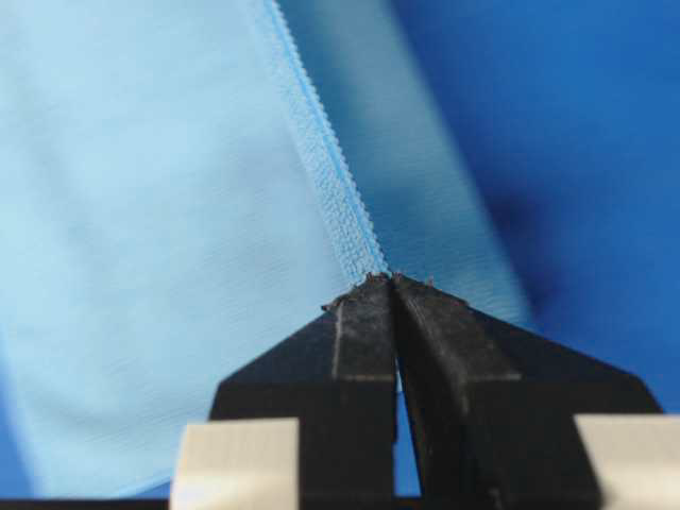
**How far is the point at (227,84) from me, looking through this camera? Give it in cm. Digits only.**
22.7

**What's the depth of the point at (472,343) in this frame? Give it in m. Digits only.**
0.102

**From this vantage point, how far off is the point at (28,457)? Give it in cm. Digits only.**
22.3

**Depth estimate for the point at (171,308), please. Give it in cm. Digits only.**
22.0

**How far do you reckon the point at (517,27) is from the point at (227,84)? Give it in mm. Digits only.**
100

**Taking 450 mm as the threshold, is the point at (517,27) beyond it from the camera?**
No.

